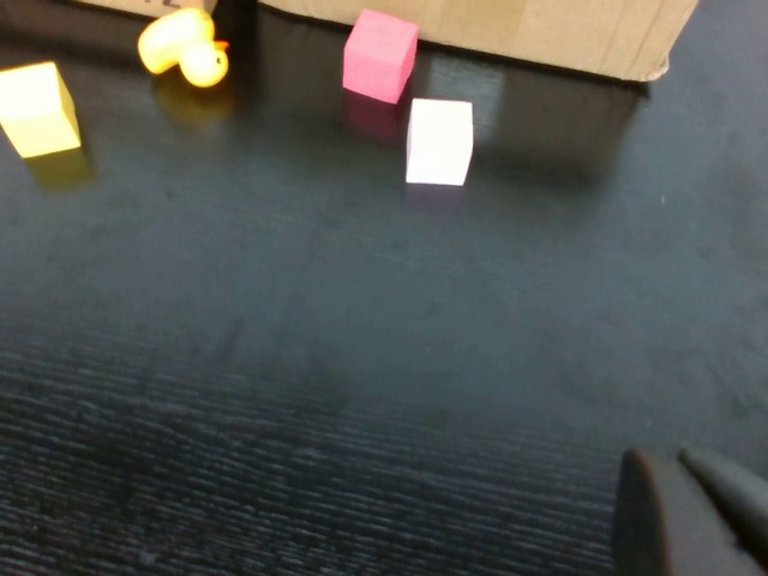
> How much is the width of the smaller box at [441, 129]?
Close to 38 mm.
